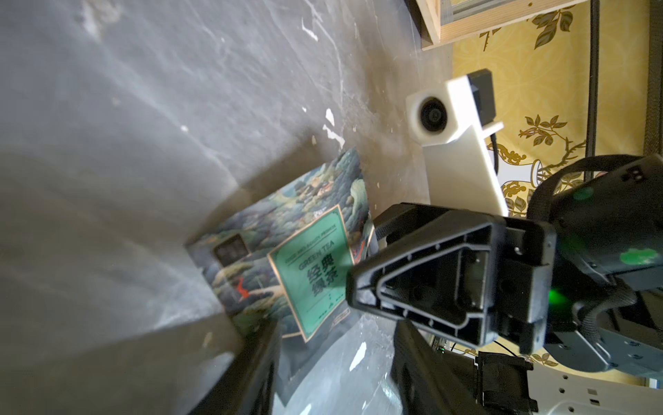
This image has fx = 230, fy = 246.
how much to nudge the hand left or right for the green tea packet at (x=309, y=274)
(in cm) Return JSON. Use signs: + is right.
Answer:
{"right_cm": -1.2}
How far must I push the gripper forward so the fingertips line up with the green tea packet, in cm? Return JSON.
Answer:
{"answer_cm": 2.2}
